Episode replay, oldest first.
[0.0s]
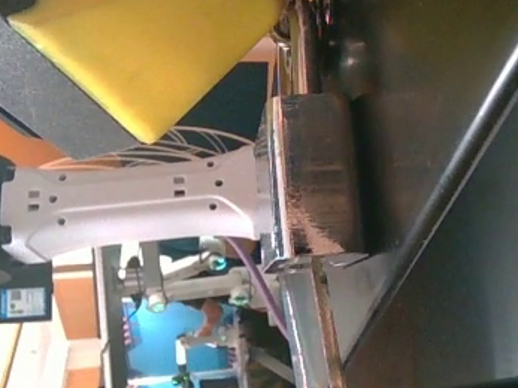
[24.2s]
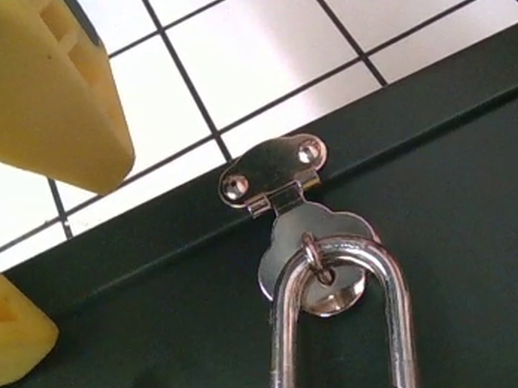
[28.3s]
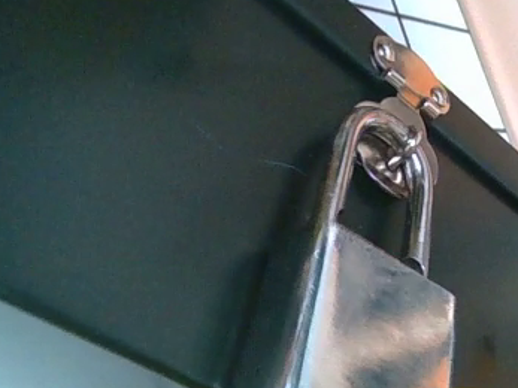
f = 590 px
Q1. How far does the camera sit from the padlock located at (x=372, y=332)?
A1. about 0.08 m

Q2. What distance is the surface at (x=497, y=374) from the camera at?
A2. about 0.11 m

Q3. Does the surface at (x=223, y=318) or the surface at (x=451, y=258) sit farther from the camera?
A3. the surface at (x=451, y=258)

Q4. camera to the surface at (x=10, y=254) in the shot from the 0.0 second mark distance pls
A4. about 0.46 m

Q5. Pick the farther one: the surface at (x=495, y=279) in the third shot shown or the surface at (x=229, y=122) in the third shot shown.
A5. the surface at (x=495, y=279) in the third shot shown

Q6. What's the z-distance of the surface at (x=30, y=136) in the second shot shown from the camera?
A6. about 0.16 m

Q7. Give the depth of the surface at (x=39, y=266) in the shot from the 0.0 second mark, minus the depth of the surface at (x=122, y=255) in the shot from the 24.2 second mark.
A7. 0.90 m

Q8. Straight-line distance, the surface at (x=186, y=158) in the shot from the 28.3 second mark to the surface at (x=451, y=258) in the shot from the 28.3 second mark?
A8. about 0.06 m

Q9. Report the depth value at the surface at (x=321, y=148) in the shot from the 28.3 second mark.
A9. about 0.11 m

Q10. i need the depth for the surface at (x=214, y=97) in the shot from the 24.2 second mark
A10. about 0.37 m

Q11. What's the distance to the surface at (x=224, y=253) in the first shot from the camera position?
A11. about 1.40 m

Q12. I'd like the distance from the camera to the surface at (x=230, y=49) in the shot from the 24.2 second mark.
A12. about 0.38 m

